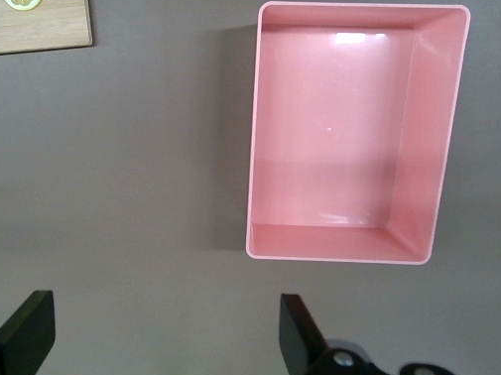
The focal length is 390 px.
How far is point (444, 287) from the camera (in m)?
0.60
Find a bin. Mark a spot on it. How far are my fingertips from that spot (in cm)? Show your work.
Where the fingertips would meet: pixel (170, 301), depth ≈ 16.4 cm
Bin: pixel (341, 130), depth ≈ 55.7 cm
Forward = object depth - fingertip depth = 55.7 - 16.4 = 39.3 cm
Right of the fingertips ≈ 22.3 cm
Down from the fingertips ≈ -10.5 cm
Total distance = √(forward² + right² + down²) = √(39.3² + 22.3² + (-10.5)²) = 46.4 cm
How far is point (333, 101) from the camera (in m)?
0.55
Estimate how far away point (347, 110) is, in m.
0.55
